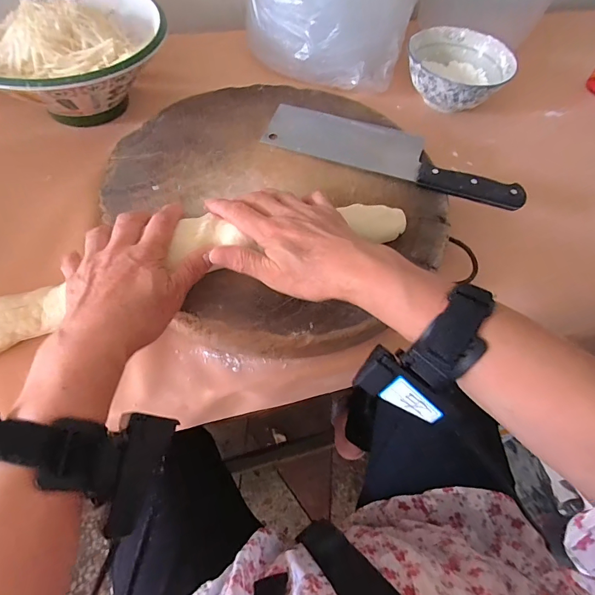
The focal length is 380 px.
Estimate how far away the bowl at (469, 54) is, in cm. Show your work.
Edge pixels: (408, 67), (517, 67)
Actual size ≈ 15.6 cm
Apparent size = 517 - 408 = 109 px
Distance from the camera = focal length × actual size / apparent size = 380 × 15.6 / 109 = 54.4 cm
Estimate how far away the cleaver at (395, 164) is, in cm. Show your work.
Edge pixels: (271, 120), (524, 191)
Actual size ≈ 29.9 cm
Apparent size = √((524 - 271)² + (191 - 120)²) = 263 px
Distance from the camera = focal length × actual size / apparent size = 380 × 29.9 / 263 = 43.2 cm
